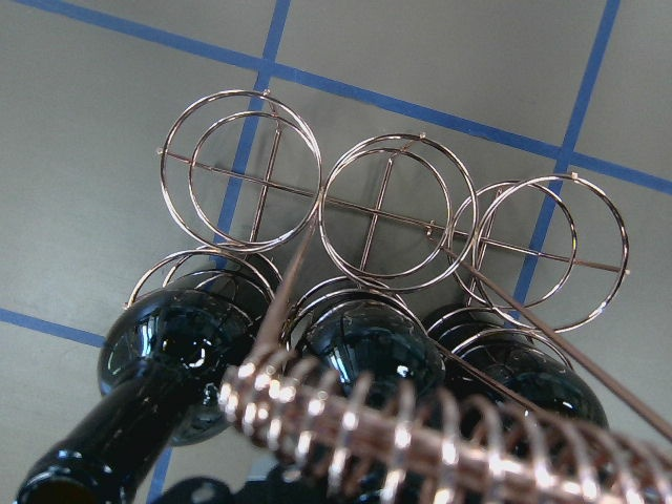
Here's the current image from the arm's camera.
<question>distance from the surface at (307, 260) to the surface at (294, 189)? No need to be exact.</question>
<answer>2 inches.</answer>
<question>Please tell me the depth of the surface at (294, 189) as seen from the camera. No need to be exact.</question>
<answer>15 inches.</answer>
<question>How far away from the viewer does the surface at (164, 315) sit? No need to be exact.</question>
<answer>9 inches.</answer>
<question>between the surface at (276, 393) and the surface at (551, 102) which is further from camera</question>
<answer>The surface at (551, 102).</answer>
